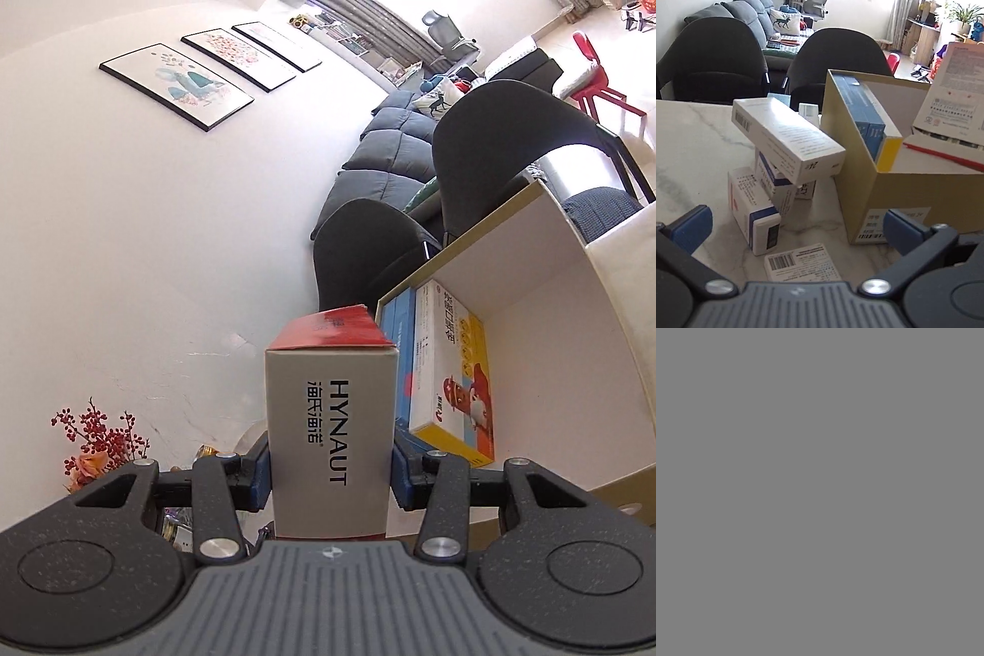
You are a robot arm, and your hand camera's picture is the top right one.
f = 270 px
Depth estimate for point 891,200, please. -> 26.6 cm
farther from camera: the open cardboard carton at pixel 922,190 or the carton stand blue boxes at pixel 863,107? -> the carton stand blue boxes
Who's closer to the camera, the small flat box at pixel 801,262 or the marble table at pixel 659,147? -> the small flat box
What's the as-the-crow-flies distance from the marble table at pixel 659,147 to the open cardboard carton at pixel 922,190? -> 38.3 cm
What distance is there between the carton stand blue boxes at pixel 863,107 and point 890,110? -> 18.8 cm
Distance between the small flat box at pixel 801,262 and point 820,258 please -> 2.0 cm
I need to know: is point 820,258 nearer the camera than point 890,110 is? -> yep
